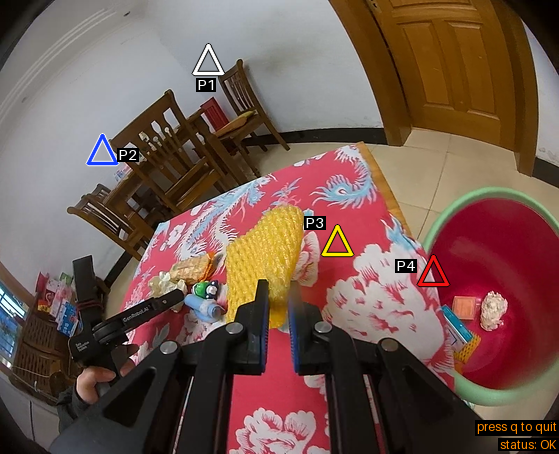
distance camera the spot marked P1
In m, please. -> 1.518
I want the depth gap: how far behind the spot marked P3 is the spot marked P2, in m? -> 1.411
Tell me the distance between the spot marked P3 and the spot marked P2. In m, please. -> 2.615
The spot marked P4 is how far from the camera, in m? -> 0.226
